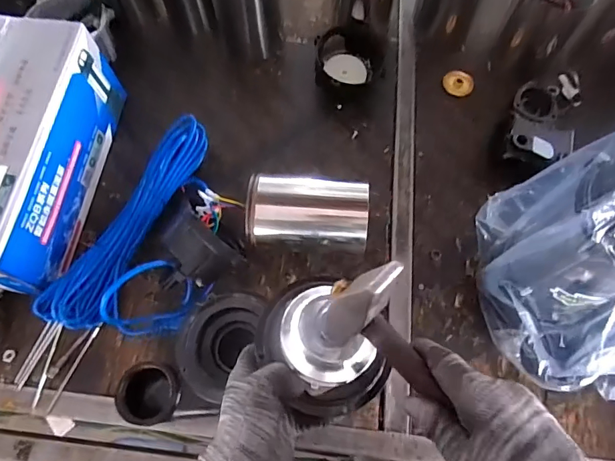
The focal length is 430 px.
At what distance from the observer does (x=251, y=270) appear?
27.89 inches

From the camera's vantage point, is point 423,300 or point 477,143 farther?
point 477,143

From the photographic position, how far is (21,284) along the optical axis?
1.996ft

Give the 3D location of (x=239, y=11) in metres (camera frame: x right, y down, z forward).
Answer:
(-0.123, -0.397, 0.786)

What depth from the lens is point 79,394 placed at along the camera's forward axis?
0.639 m

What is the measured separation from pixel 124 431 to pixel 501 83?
1350 millimetres

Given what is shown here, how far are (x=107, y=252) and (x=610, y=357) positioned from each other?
2.297 ft

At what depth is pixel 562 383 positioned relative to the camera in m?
0.541

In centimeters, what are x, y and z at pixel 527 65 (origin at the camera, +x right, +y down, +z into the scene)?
(42.6, -32.0, 84.0)

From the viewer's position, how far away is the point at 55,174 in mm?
641

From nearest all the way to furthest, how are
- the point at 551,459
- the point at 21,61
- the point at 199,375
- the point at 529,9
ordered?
the point at 551,459 → the point at 199,375 → the point at 21,61 → the point at 529,9

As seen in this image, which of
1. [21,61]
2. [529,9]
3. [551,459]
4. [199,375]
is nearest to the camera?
[551,459]

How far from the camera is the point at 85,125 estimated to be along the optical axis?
709 mm

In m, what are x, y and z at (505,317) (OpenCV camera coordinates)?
(0.280, 0.124, 0.615)

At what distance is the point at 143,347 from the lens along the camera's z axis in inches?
26.16

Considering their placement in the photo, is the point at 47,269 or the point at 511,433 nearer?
the point at 511,433

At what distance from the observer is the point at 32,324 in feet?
2.172

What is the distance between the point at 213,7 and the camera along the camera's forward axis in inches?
33.81

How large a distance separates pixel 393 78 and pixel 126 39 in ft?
1.830

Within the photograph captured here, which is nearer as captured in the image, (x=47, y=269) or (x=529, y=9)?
(x=47, y=269)

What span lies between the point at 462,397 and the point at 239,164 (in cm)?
56.4

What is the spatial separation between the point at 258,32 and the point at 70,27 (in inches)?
12.74

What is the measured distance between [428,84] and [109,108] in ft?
1.960
